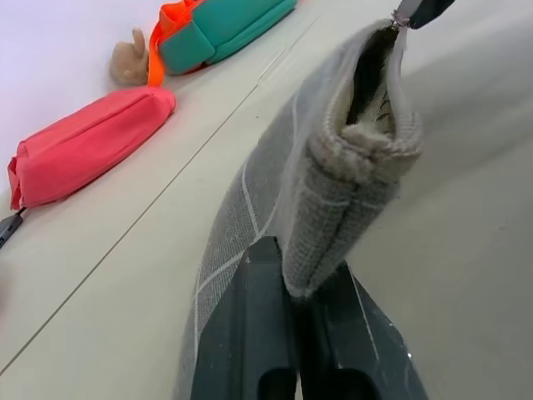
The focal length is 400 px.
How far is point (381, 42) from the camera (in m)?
0.08
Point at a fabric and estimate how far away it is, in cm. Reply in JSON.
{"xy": [54, 162], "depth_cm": 42.9}
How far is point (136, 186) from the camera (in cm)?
36.3
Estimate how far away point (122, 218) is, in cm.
32.3
